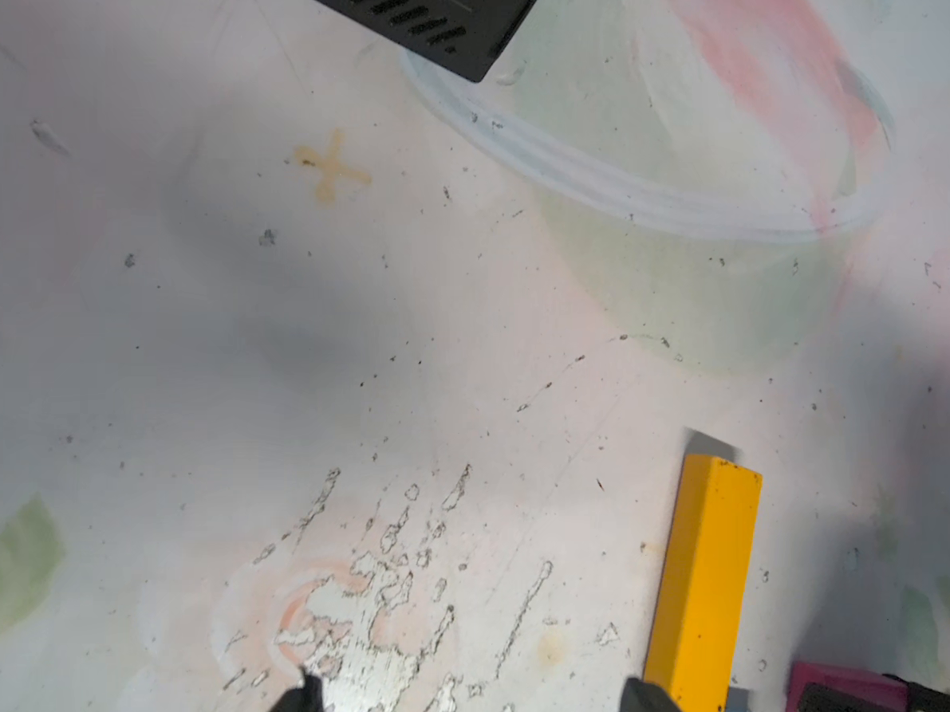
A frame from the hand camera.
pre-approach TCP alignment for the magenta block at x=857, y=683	right: 16.8 centimeters, then down: 13.1 centimeters
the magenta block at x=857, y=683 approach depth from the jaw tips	9.1 centimeters
